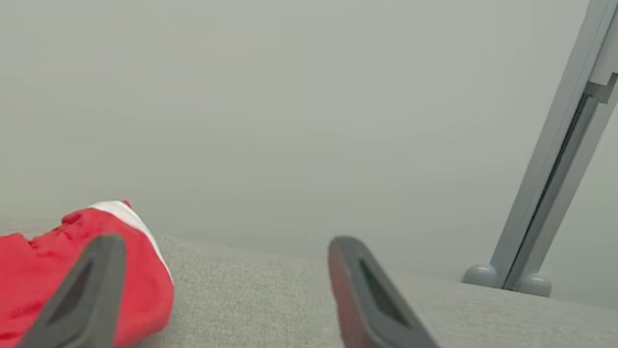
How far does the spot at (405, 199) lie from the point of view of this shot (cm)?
I'd estimate 69.9 centimetres.

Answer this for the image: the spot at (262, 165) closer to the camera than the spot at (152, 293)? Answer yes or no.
No

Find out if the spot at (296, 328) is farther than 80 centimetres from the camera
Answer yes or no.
No

